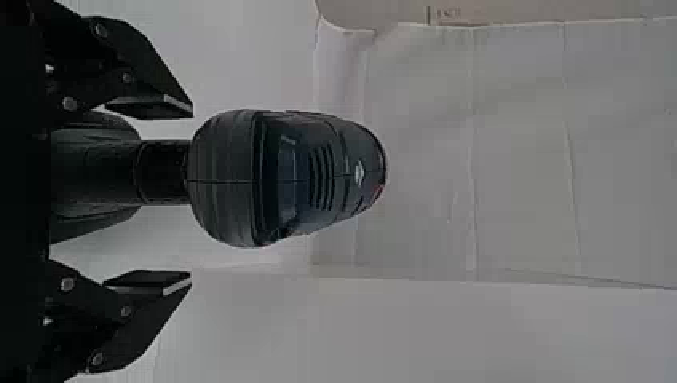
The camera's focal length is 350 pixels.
Any idea how far the spot at pixel x=538, y=77 is from the spot at pixel x=353, y=264? Measure in cm. Just the number.
Answer: 67.8
Camera distance of the spot at pixel x=561, y=190? Measure in cm. Just the number.
Answer: 82.6
depth of the spot at pixel x=353, y=264
Measure in cm. Just the number.
Answer: 84.9
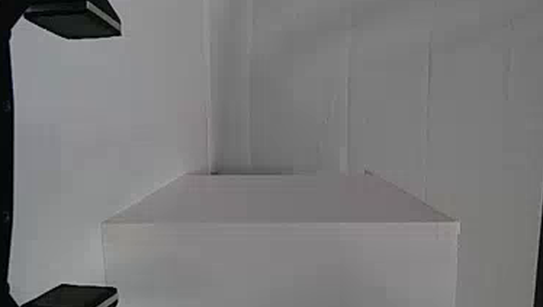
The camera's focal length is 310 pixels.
Any idea how far the spot at pixel x=492, y=118 is from the spot at pixel x=330, y=85? Measure in cm. Just the number.
Answer: 49.1
Camera distance of the spot at pixel x=330, y=85? Measure in cm. Just the number.
Answer: 91.7
depth of the spot at pixel x=308, y=0
Measure in cm. Just the number.
Answer: 89.7
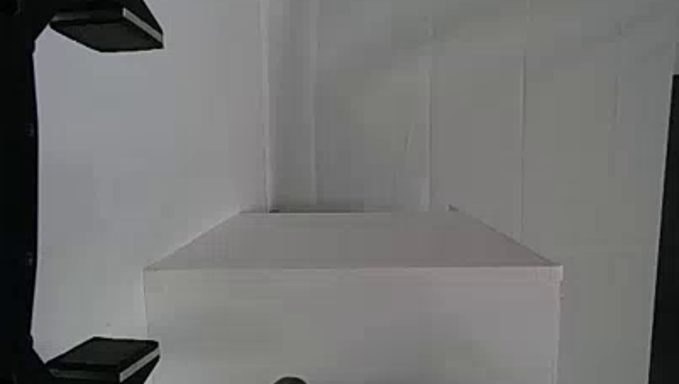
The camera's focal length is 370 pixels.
Any idea how far the spot at pixel x=327, y=85 is from the spot at pixel x=353, y=207? Measure in cm. Just the number.
Answer: 31.2
Camera distance of the spot at pixel x=144, y=234? Measure in cm. Just the number.
Answer: 36.3
depth of the spot at pixel x=353, y=207
Measure in cm. Just the number.
Answer: 93.9
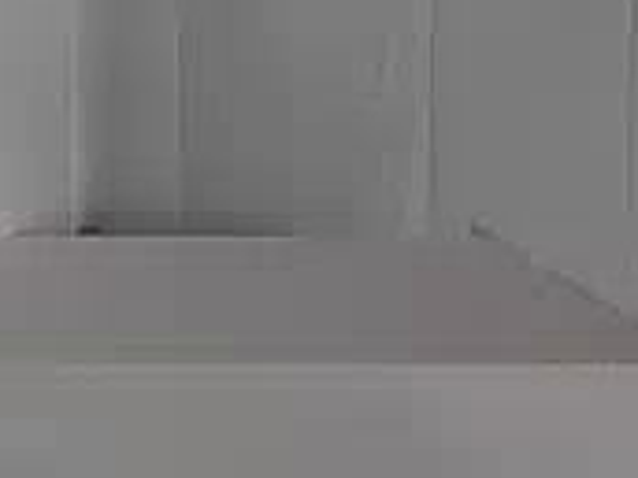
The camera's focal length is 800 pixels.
Any idea how far the spot at pixel x=306, y=361 is from the spot at pixel x=194, y=20? Measure in cm. Just the number.
Answer: 62.8
Camera distance of the spot at pixel x=187, y=376? Measure in cm. Just the number.
Answer: 35.0
depth of the spot at pixel x=461, y=390
Measure in cm. Just the number.
Answer: 36.1
